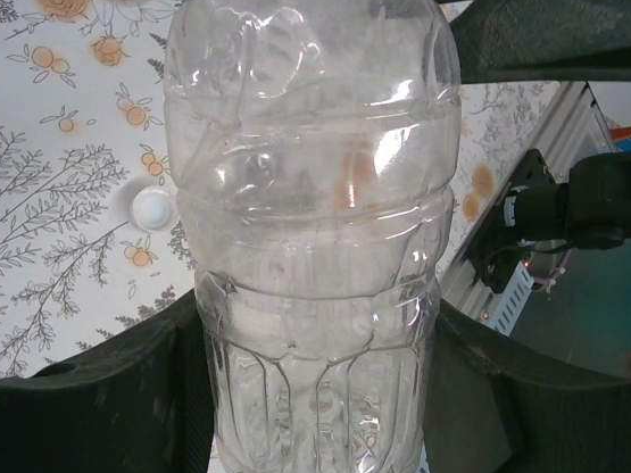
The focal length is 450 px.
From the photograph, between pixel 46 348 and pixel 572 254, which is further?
pixel 572 254

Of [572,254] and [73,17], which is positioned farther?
[572,254]

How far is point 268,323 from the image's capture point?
0.304ft

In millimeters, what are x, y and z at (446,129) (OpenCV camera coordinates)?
(27, -22, 92)

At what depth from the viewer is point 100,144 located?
0.925 ft

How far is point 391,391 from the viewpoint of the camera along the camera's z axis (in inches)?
4.02

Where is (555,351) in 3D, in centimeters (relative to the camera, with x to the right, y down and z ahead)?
(30.8, 14.8, 57.1)

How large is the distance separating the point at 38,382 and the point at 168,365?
3.3 centimetres

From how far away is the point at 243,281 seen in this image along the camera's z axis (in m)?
0.093

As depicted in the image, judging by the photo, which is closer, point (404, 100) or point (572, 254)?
point (404, 100)

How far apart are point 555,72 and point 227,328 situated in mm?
105

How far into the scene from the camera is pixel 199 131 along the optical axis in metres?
0.090

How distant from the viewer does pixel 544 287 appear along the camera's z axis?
56.6 cm

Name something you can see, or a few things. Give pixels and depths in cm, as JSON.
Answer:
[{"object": "table cover", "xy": [33, 127], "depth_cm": 26.1}, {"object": "bottle cap", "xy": [154, 207], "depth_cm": 29.9}]

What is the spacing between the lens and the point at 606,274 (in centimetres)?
66.9

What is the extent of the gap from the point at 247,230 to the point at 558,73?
9.2 cm

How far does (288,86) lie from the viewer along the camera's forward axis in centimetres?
8.3

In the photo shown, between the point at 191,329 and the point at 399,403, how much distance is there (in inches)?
2.08
